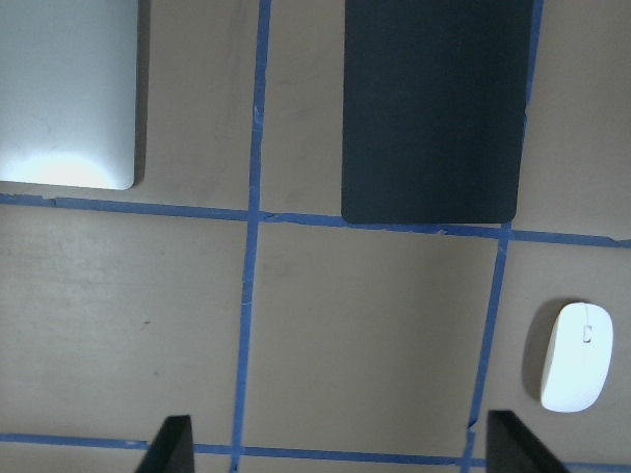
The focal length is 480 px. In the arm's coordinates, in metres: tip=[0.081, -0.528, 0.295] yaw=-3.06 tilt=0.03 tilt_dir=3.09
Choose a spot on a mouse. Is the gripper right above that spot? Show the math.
Mouse: at (576, 366)
Spot straight below the gripper: (303, 274)
Gap right in the picture ≈ 0.262 m
Gap up in the picture ≈ -0.095 m
Picture right, in the arm's axes = (cos(yaw), sin(yaw)) = (cos(-3.06), sin(-3.06)) = (-0.997, -0.082)
Picture up, in the arm's axes = (-sin(yaw), cos(yaw)) = (0.082, -0.997)
Move = gap right × picture right + gap up × picture up = 0.262 × (-0.997, -0.082) + (-0.095) × (0.082, -0.997) = (-0.269, 0.073) m
Goal = tip + move = (0.081, -0.528) + (-0.269, 0.073) = (-0.188, -0.455) m
Length of the move = √((-0.269)² + 0.073²) = 0.279 m
Lined up (within 0.02 m)? 0.279 ≥ 0.02, so no
